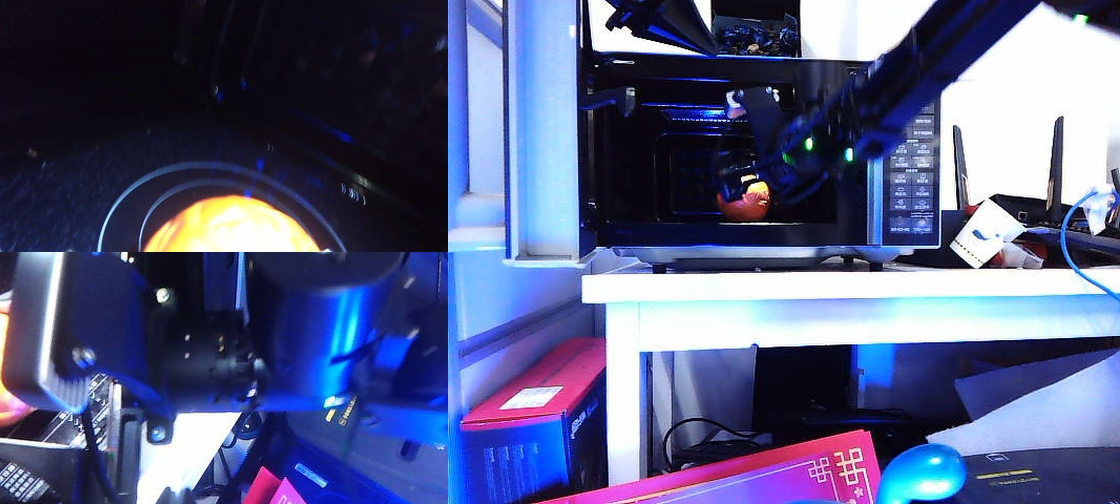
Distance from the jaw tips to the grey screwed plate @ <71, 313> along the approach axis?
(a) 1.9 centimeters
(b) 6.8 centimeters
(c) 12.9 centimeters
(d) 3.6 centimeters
b

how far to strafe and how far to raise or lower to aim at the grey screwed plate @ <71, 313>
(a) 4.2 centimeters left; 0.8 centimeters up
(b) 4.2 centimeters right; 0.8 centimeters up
a

